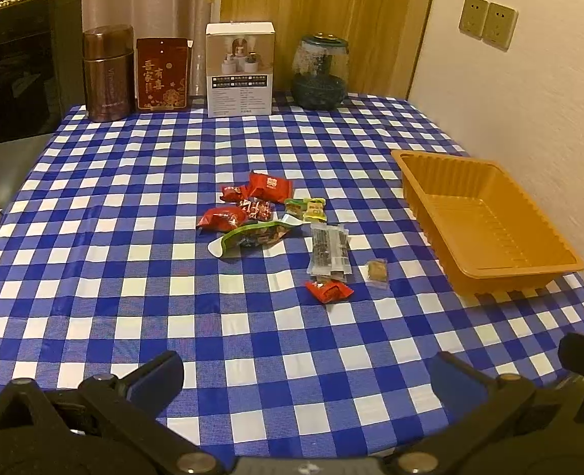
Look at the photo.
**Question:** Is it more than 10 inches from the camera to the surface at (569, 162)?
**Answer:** Yes

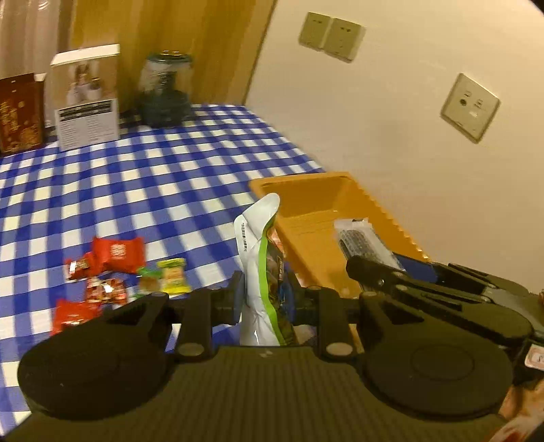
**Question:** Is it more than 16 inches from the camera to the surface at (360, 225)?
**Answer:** No

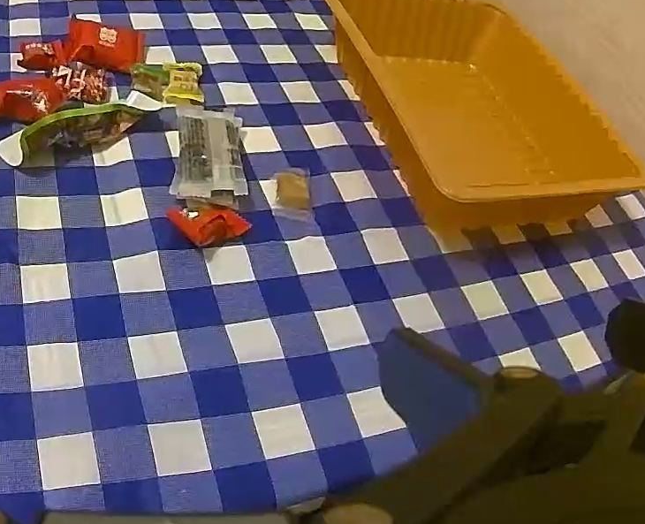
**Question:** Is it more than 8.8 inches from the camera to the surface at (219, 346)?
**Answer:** Yes

